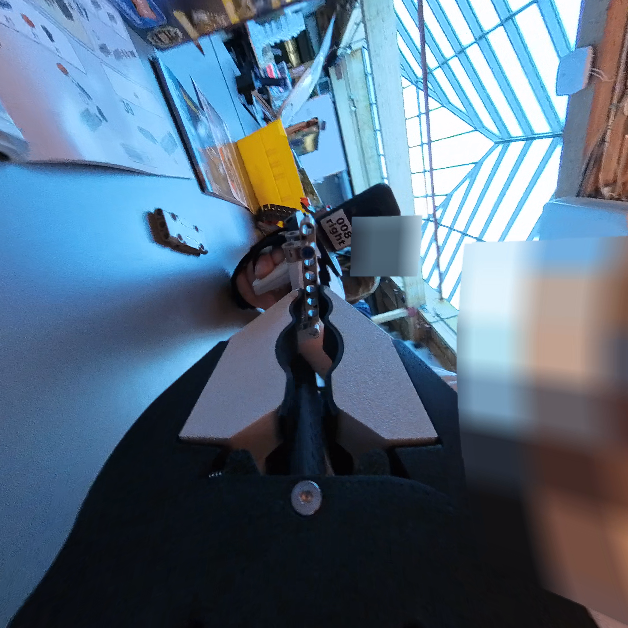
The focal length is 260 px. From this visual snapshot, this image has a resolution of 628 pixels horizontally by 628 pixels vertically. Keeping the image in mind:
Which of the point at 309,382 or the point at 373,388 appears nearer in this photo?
the point at 373,388

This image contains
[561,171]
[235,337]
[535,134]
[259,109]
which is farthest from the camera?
[535,134]

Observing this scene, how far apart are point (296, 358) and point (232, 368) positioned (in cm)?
36.4

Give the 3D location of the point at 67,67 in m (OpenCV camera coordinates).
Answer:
(-0.125, -0.125, 0.134)

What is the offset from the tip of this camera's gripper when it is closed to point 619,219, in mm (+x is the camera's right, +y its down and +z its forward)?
(1887, -566, 1474)

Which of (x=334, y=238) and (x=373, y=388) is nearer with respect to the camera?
(x=373, y=388)

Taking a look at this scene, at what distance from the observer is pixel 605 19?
1.678 metres

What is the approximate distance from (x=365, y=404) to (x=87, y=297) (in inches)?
4.99

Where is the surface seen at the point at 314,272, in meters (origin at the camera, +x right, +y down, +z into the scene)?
(0.000, -0.021, 0.134)

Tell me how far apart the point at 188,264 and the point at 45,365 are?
0.435 ft

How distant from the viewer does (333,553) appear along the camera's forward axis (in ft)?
0.142

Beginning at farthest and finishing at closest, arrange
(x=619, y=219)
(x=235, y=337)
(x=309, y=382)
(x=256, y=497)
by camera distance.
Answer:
(x=619, y=219)
(x=309, y=382)
(x=235, y=337)
(x=256, y=497)

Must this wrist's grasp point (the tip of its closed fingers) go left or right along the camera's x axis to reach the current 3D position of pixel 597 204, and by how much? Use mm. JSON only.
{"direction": "right", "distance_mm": 1917}

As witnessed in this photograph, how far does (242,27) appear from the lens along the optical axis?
3382 millimetres

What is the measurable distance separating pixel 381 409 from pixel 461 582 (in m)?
0.035

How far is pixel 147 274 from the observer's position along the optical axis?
6.30 inches

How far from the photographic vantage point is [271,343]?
0.094 metres

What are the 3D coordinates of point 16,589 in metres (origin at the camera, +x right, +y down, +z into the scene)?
(-0.081, 0.075, 0.072)

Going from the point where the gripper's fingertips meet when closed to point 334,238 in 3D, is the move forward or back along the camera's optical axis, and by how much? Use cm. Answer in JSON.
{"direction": "forward", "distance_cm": 14.8}

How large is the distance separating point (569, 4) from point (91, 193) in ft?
22.046

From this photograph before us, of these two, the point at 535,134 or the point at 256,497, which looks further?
the point at 535,134

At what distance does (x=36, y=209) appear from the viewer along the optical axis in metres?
0.105

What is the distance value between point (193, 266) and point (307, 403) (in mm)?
242

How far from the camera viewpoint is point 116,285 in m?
0.135

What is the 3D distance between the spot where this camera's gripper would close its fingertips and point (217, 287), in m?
0.136

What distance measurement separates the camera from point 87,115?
0.136 m

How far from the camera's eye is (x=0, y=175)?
96 millimetres
